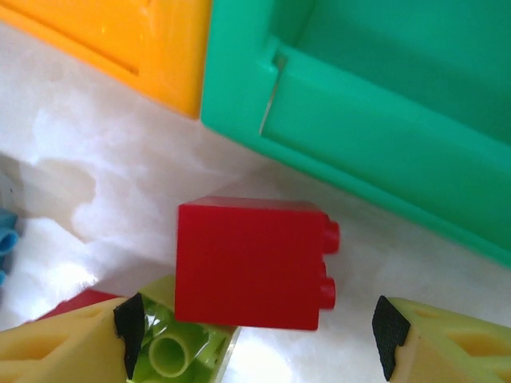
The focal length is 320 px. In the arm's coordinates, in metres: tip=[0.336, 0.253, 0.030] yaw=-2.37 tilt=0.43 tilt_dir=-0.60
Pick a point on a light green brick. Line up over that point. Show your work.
Light green brick: pixel (171, 350)
Going straight down, the gripper lands at: (257, 313)
Error right in the picture ~ -0.028 m
Error up in the picture ~ -0.015 m
Picture right, in the arm's axes = (cos(yaw), sin(yaw)) = (cos(-2.37), sin(-2.37)) = (-0.717, -0.697)
Picture up, in the arm's axes = (-sin(yaw), cos(yaw)) = (0.697, -0.717)
Move = error right * picture right + error up * picture up = -0.028 * (-0.717, -0.697) + (-0.015) * (0.697, -0.717) = (0.010, 0.030) m
Target = tip + move = (0.336, 0.253) + (0.010, 0.030) = (0.346, 0.283) m
Length of the move = sqrt(0.010**2 + 0.030**2) = 0.032 m
Already lined up (within 0.02 m)? 0.032 >= 0.02, so no
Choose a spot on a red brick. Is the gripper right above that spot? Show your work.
Red brick: pixel (248, 264)
Going straight down, the gripper lands at: (257, 313)
Error right in the picture ~ -0.002 m
Error up in the picture ~ 0.017 m
Picture right, in the arm's axes = (cos(yaw), sin(yaw)) = (cos(-2.37), sin(-2.37)) = (-0.717, -0.697)
Picture up, in the arm's axes = (-sin(yaw), cos(yaw)) = (0.697, -0.717)
Move = error right * picture right + error up * picture up = -0.002 * (-0.717, -0.697) + 0.017 * (0.697, -0.717) = (0.013, -0.011) m
Target = tip + move = (0.336, 0.253) + (0.013, -0.011) = (0.349, 0.242) m
Length of the move = sqrt(0.013**2 + (-0.011)**2) = 0.017 m
Lined up (within 0.02 m)? 0.017 < 0.02, so yes
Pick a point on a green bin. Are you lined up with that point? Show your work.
Green bin: pixel (359, 104)
Going straight down, the gripper lands at: (257, 313)
Error right in the picture ~ 0.022 m
Error up in the picture ~ 0.054 m
Picture right, in the arm's axes = (cos(yaw), sin(yaw)) = (cos(-2.37), sin(-2.37)) = (-0.717, -0.697)
Picture up, in the arm's axes = (-sin(yaw), cos(yaw)) = (0.697, -0.717)
Move = error right * picture right + error up * picture up = 0.022 * (-0.717, -0.697) + 0.054 * (0.697, -0.717) = (0.022, -0.054) m
Target = tip + move = (0.336, 0.253) + (0.022, -0.054) = (0.358, 0.199) m
Length of the move = sqrt(0.022**2 + (-0.054)**2) = 0.058 m
Lined up (within 0.02 m)? 0.058 >= 0.02, so no
